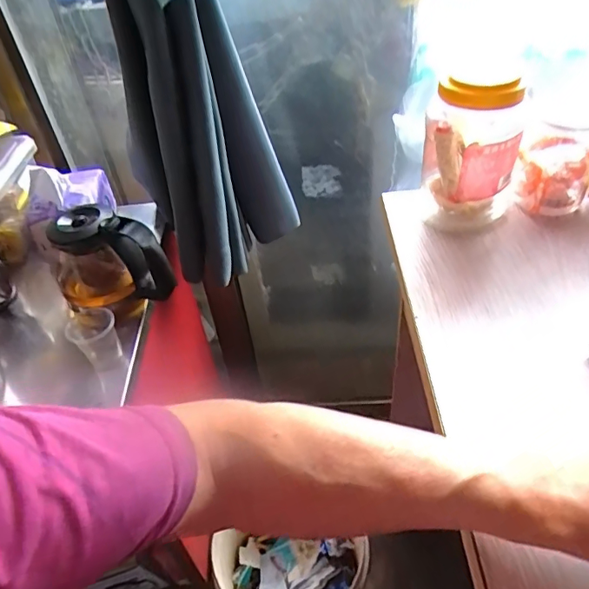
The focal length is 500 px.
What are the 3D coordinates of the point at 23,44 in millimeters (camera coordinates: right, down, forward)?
(-456, -419, 841)

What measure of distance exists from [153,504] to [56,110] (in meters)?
0.99

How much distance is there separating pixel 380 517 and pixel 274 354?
107.6 cm

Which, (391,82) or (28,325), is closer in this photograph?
(28,325)

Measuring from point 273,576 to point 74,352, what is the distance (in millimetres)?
584

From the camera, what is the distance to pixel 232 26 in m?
0.75

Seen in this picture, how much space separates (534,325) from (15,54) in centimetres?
89.2

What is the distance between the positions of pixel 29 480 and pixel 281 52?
0.85 meters

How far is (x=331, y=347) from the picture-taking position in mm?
1376

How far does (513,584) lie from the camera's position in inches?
12.44

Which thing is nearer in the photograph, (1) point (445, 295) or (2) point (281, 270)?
(1) point (445, 295)

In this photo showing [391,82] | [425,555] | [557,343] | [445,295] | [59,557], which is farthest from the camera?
[425,555]

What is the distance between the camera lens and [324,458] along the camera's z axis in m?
0.31

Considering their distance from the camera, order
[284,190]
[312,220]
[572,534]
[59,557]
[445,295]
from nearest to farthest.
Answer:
1. [59,557]
2. [572,534]
3. [445,295]
4. [284,190]
5. [312,220]

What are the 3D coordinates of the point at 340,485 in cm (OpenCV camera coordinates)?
(2.9, 11.9, 31.1)

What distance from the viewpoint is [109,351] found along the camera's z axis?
0.57 meters

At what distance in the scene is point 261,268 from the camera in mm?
1355

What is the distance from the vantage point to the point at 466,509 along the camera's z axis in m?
0.30

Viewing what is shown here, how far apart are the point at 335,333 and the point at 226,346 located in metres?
0.42

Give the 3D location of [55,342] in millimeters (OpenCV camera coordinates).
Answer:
(-335, 68, 702)

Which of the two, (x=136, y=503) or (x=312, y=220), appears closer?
(x=136, y=503)

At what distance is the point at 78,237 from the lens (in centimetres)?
57.5

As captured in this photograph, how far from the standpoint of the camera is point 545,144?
57.9cm
